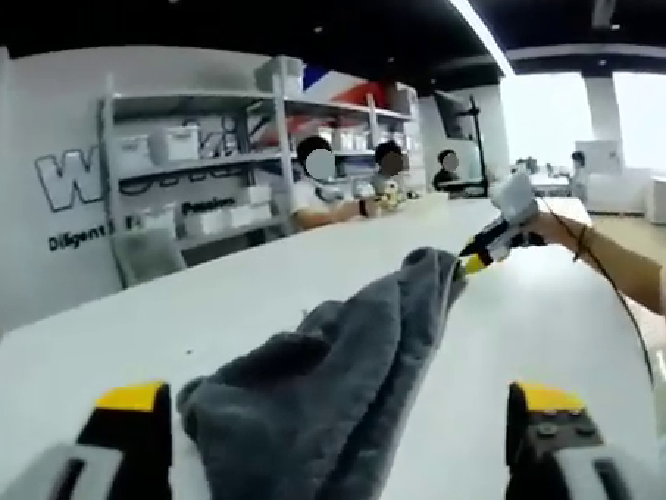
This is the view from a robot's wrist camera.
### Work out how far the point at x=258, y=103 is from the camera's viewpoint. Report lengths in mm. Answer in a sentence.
Seen from the camera, the point at x=258, y=103 lies at a depth of 2685mm.

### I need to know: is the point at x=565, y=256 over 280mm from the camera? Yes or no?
yes

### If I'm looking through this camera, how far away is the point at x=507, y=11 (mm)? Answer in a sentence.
Along the camera's viewing axis, the point at x=507, y=11 is 2690mm out.

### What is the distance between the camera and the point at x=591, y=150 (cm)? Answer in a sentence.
Along the camera's viewing axis, the point at x=591, y=150 is 346.8cm out.

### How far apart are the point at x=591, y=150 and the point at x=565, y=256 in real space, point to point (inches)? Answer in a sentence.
The real-world distance between the point at x=591, y=150 and the point at x=565, y=256 is approximately 193.4in.

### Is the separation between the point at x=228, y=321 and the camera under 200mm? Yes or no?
no

